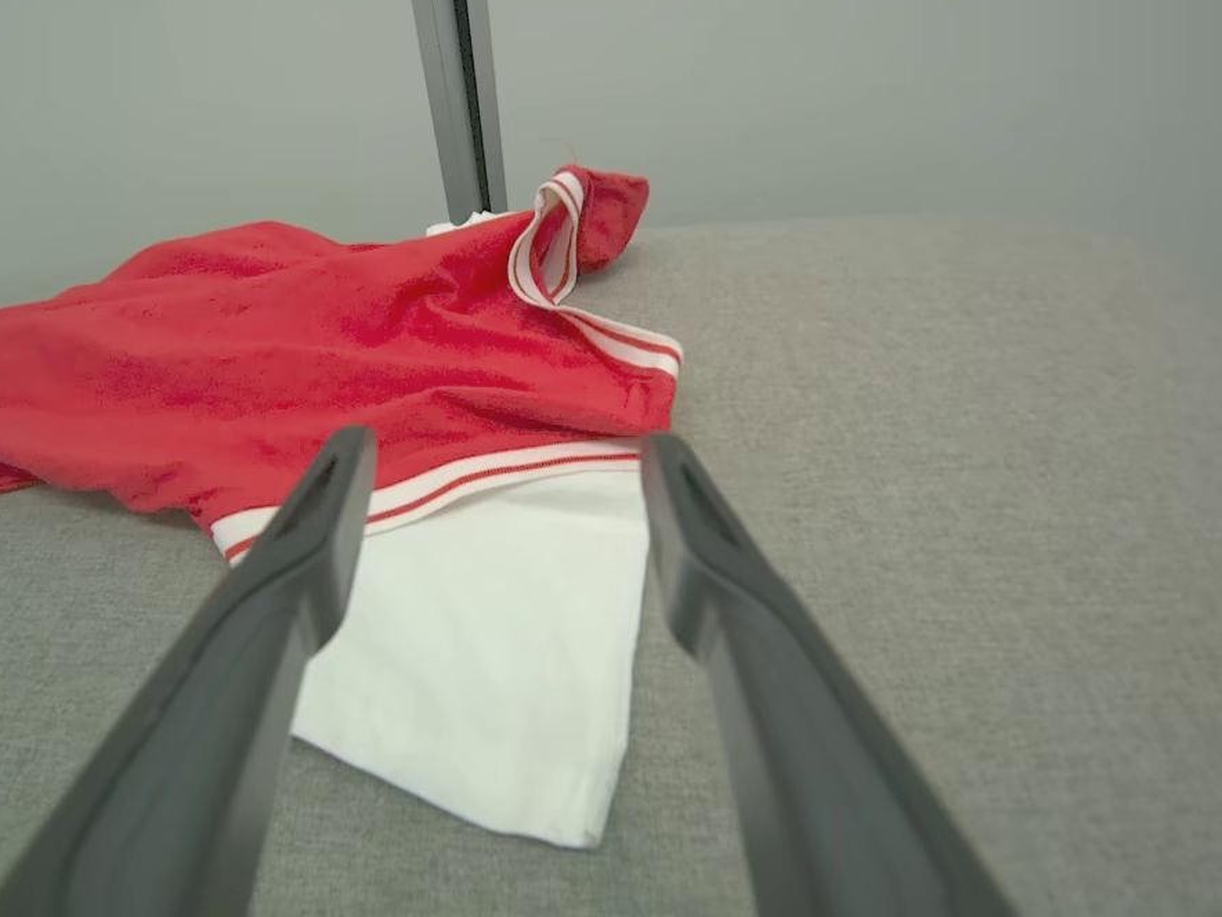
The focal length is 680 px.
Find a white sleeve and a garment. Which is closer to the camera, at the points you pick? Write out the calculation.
White sleeve: pixel (490, 639), depth ≈ 19.6 cm
Garment: pixel (282, 349), depth ≈ 28.9 cm
Comparison: 19.6 < 28.9
Closer: white sleeve
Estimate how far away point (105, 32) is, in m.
0.628
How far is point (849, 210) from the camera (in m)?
0.659
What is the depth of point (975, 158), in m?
0.615
